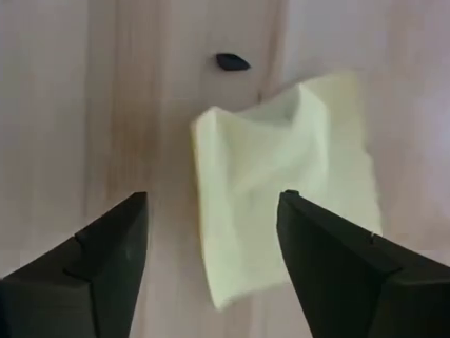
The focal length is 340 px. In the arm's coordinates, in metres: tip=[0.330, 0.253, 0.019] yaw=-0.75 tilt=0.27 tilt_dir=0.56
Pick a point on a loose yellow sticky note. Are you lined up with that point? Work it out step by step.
Loose yellow sticky note: pixel (257, 201)
Where the gripper would land: (213, 197)
Error right in the image ~ 0.017 m
Error up in the image ~ -0.002 m
Image right, in the arm's axes = (cos(yaw), sin(yaw)) = (cos(-0.75), sin(-0.75)) = (0.732, -0.682)
Image up, in the arm's axes = (-sin(yaw), cos(yaw)) = (0.682, 0.732)
Move = error right * image right + error up * image up = 0.017 * (0.732, -0.682) + (-0.002) * (0.682, 0.732) = (0.011, -0.013) m
Target = tip + move = (0.330, 0.253) + (0.011, -0.013) = (0.341, 0.240) m
Distance to move = sqrt(0.011**2 + (-0.013)**2) = 0.017 m
Lined up (within 0.02 m)? 0.017 < 0.02, so yes
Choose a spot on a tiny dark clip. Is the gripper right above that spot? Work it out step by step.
Tiny dark clip: pixel (233, 62)
Where the gripper would land: (213, 197)
Error right in the image ~ 0.007 m
Error up in the image ~ 0.049 m
Image right, in the arm's axes = (cos(yaw), sin(yaw)) = (cos(-0.75), sin(-0.75)) = (0.732, -0.682)
Image up, in the arm's axes = (-sin(yaw), cos(yaw)) = (0.682, 0.732)
Move = error right * image right + error up * image up = 0.007 * (0.732, -0.682) + 0.049 * (0.682, 0.732) = (0.039, 0.031) m
Target = tip + move = (0.330, 0.253) + (0.039, 0.031) = (0.369, 0.284) m
Distance to move = sqrt(0.039**2 + 0.031**2) = 0.050 m
Lined up (within 0.02 m)? 0.050 >= 0.02, so no
